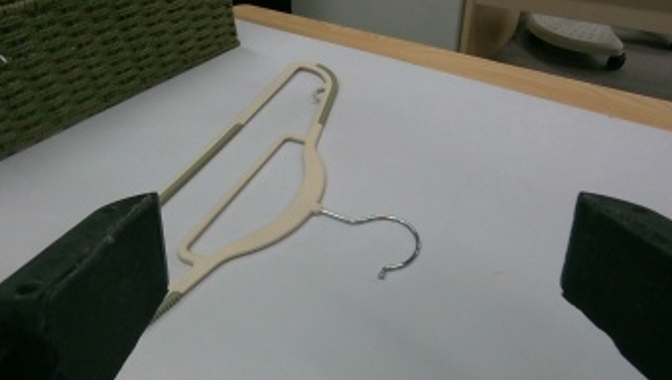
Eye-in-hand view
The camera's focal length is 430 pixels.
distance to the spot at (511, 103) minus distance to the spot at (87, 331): 34 centimetres.
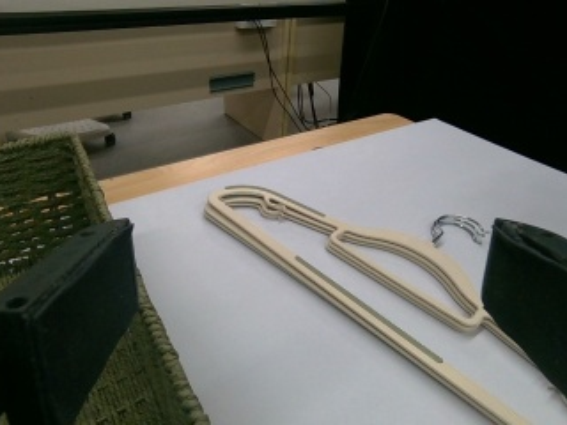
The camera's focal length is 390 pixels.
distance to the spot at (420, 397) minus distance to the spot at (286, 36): -136 centimetres.
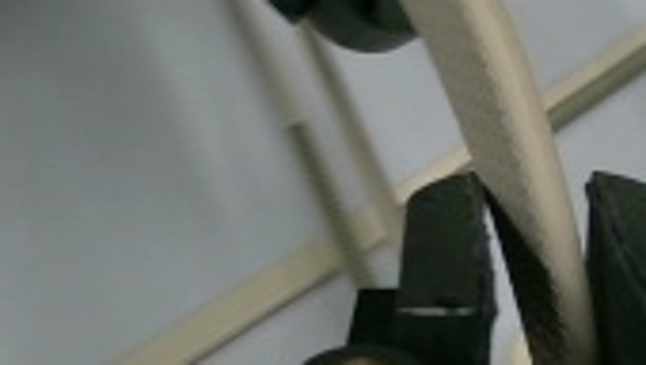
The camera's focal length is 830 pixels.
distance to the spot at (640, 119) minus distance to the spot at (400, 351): 15 centimetres.
